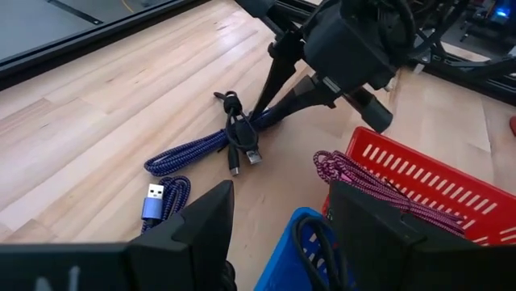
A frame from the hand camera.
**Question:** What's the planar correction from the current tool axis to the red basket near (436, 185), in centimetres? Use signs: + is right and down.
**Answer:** [+15.0, +5.7]

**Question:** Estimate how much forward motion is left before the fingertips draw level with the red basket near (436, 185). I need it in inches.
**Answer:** 4.5

